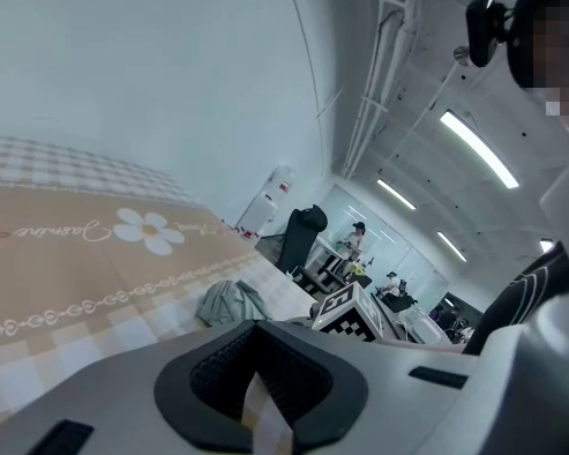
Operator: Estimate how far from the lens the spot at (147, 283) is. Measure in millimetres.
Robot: The camera is 223 millimetres from the spot at (147, 283).
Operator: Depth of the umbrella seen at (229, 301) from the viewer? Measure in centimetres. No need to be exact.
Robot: I'd say 24 centimetres.
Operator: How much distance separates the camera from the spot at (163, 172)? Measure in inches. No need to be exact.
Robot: The camera is 29 inches from the spot at (163, 172).
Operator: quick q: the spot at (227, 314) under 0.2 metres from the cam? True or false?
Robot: false
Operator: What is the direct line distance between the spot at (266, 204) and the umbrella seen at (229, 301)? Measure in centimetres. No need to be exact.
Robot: Best guess: 179 centimetres.
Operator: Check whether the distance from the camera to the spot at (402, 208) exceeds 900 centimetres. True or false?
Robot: false
